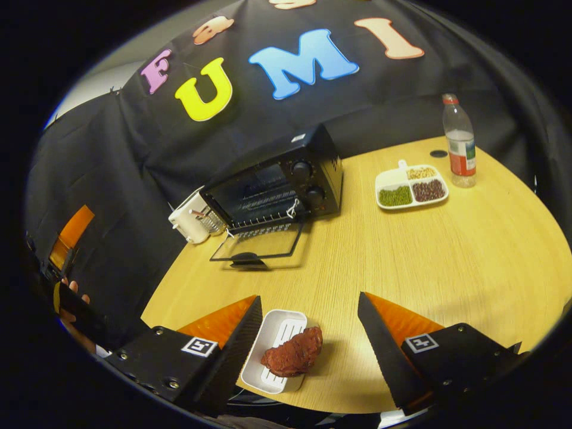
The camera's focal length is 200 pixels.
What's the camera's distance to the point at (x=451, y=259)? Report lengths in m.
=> 0.188m
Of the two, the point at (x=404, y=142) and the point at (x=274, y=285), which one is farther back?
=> the point at (x=404, y=142)
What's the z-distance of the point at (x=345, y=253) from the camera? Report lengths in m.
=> 0.320m
